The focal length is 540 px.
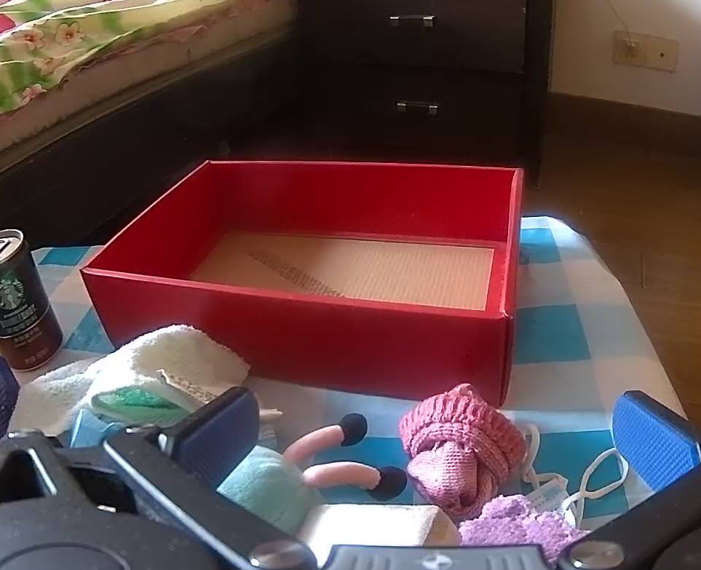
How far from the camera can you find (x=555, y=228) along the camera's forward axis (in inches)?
17.53

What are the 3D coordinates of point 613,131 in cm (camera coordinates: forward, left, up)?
(126.5, -68.0, 40.6)

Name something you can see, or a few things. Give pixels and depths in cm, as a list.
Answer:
- pink knitted sock (461, 448): 22.9 cm

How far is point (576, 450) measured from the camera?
0.264 m

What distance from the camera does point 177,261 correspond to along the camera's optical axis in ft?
1.438

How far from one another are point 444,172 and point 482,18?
678mm

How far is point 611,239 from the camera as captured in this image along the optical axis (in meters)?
0.903

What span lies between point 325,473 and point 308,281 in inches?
8.76

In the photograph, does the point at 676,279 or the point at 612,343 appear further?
the point at 676,279

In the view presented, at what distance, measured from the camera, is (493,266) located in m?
0.409

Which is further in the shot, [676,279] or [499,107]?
[499,107]

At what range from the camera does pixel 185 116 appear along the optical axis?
874mm

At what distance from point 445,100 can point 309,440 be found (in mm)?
947

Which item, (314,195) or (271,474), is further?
(314,195)

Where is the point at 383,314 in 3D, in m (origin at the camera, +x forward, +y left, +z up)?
(0.278, -0.017, -0.015)

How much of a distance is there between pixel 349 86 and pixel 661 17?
31.34 inches

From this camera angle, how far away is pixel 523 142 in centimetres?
104.0

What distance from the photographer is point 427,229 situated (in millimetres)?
444
